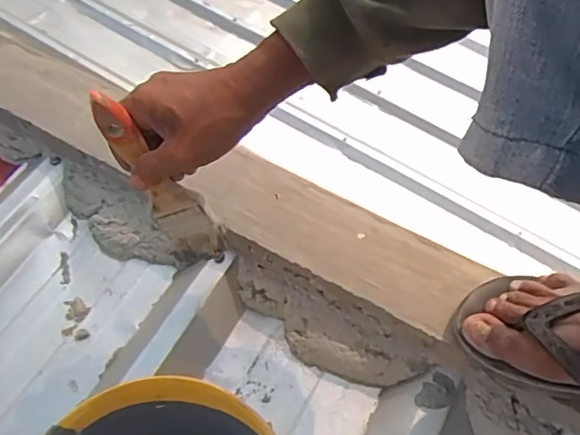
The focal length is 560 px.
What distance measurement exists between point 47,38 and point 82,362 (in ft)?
5.609

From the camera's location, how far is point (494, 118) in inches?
8.71

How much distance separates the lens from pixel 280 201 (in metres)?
0.586

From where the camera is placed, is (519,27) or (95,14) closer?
(519,27)

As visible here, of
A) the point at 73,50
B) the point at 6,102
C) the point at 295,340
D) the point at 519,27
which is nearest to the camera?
the point at 519,27

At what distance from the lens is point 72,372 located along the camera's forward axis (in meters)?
0.571

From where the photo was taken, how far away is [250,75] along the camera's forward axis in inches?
15.40

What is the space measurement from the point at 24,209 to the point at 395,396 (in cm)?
46.0

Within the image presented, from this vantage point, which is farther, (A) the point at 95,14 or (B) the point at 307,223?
(A) the point at 95,14

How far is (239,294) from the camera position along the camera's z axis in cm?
58.9

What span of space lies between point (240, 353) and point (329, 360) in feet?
0.298

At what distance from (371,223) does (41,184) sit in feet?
1.280

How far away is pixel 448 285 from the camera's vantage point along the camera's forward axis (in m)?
0.523

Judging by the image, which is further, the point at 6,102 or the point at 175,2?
the point at 175,2

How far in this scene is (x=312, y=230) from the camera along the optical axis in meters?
0.564

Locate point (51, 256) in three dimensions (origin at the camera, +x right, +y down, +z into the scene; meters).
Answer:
(-0.273, 0.045, 0.646)

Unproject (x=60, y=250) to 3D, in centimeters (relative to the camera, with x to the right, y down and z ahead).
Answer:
(-26.5, 3.9, 65.0)

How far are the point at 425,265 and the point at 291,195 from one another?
155 millimetres

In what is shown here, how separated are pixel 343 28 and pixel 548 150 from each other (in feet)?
0.599

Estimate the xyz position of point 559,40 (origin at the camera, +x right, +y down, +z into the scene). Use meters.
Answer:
(0.096, -0.063, 0.202)

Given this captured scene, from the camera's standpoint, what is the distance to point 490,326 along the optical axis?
18.62 inches

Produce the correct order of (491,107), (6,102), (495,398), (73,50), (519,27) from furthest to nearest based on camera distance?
(73,50)
(6,102)
(495,398)
(491,107)
(519,27)

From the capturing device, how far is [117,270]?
631 millimetres
